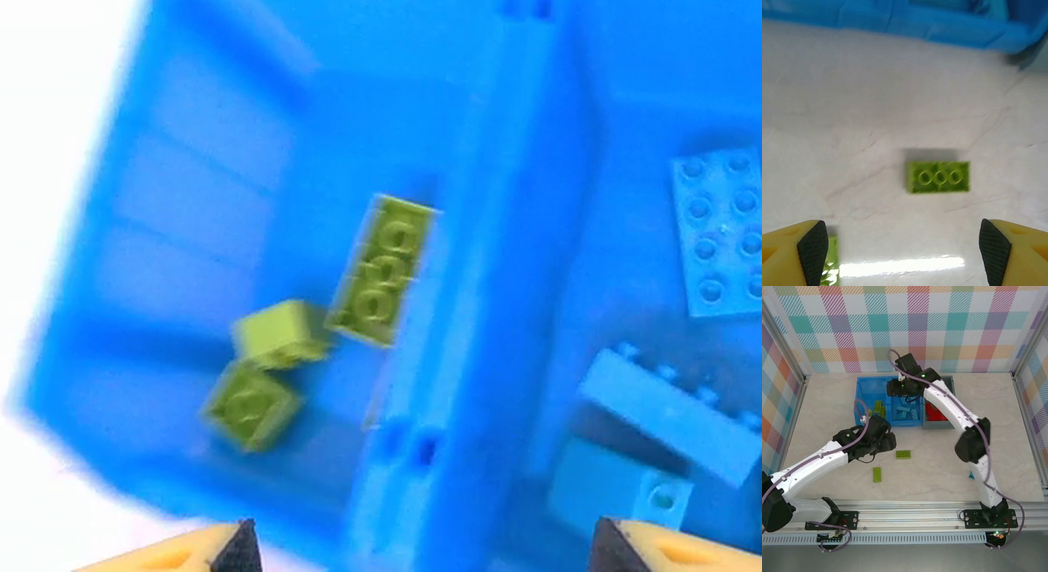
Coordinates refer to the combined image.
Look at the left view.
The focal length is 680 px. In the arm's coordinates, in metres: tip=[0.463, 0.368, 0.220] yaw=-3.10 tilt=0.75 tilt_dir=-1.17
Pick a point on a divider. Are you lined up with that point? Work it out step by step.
Divider: pixel (473, 284)
Where the gripper would land, going straight down: (566, 495)
Offset right in the image ≈ -0.012 m
Offset up in the image ≈ 0.062 m
Image right, in the arm's axes = (cos(yaw), sin(yaw)) = (cos(-3.10), sin(-3.10)) = (-0.999, -0.042)
Image up, in the arm's axes = (-sin(yaw), cos(yaw)) = (0.042, -0.999)
Move = offset right × image right + offset up × image up = -0.012 × (-0.999, -0.042) + 0.062 × (0.042, -0.999) = (0.015, -0.061) m
Target = tip + move = (0.463, 0.368) + (0.015, -0.061) = (0.478, 0.307) m
Length of the move = √(0.015² + (-0.061)²) = 0.063 m
Lined up (within 0.02 m)? 0.063 ≥ 0.02, so no
